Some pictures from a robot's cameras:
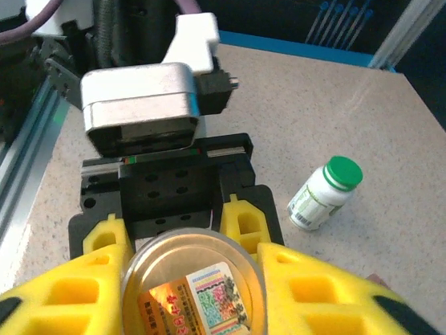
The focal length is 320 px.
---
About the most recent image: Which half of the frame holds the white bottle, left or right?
right
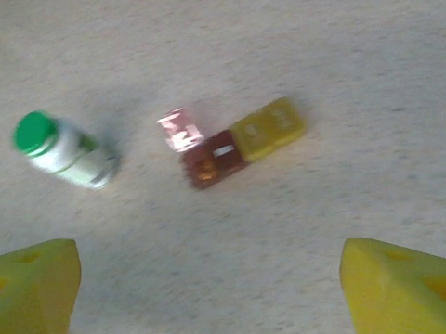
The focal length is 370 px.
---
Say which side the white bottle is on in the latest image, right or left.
left
